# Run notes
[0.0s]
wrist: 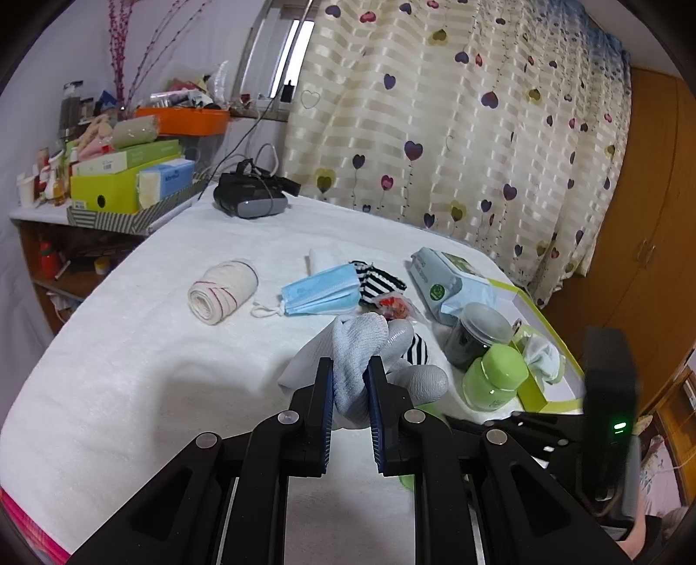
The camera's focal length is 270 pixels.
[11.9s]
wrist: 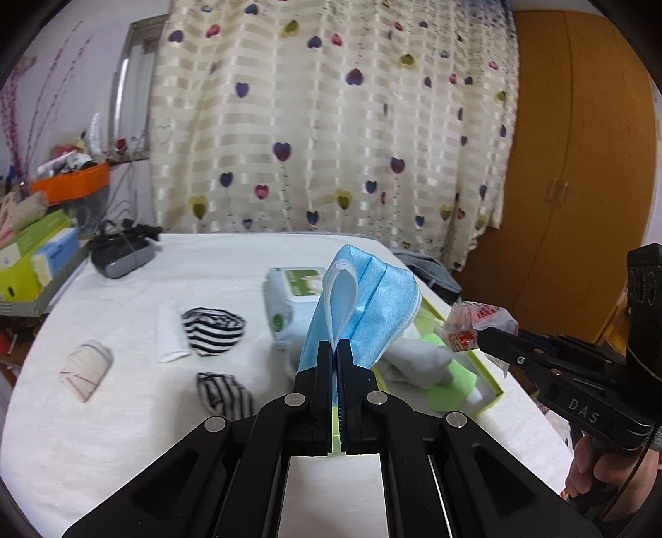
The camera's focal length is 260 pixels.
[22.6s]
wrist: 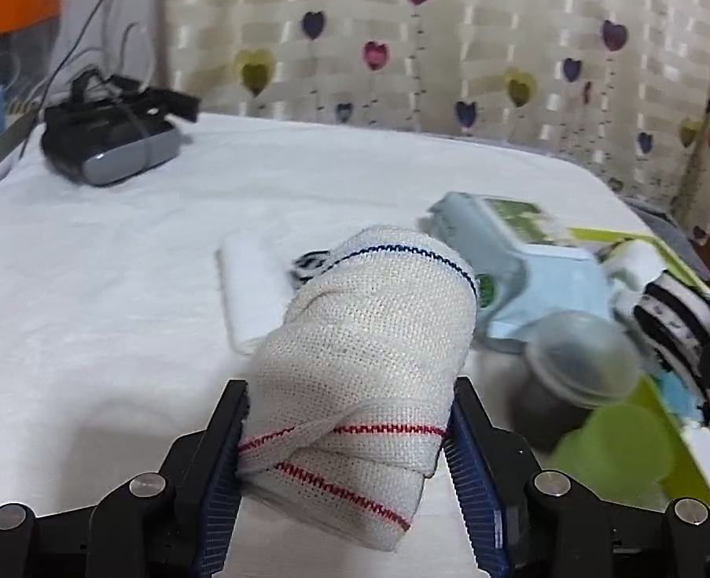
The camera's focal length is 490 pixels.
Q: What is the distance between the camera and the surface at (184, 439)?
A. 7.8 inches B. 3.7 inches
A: B
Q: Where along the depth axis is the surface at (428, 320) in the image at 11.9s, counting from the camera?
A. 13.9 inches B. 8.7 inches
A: A
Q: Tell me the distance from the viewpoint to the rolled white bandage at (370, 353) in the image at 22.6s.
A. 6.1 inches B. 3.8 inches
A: B
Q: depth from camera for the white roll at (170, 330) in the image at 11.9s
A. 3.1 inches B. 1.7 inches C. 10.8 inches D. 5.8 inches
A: C
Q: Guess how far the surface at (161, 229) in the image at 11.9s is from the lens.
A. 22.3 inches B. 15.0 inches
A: A
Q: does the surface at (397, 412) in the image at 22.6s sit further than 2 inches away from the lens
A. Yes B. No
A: A
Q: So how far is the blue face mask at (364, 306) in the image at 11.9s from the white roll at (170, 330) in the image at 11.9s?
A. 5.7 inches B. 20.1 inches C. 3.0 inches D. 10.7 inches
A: D
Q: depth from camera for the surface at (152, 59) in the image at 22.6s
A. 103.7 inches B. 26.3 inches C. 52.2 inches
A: B
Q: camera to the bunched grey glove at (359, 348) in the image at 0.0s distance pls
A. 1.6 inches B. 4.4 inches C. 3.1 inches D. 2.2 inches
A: B
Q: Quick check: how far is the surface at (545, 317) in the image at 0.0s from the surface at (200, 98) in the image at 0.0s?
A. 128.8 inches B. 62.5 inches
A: B
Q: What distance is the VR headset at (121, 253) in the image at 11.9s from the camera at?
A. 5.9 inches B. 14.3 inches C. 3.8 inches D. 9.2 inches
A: B
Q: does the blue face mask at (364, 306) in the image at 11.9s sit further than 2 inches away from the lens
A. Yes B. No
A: A
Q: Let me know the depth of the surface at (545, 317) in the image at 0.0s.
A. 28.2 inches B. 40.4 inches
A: B
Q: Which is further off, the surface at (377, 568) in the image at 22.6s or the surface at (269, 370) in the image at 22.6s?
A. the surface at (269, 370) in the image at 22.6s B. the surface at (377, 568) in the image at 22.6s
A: B
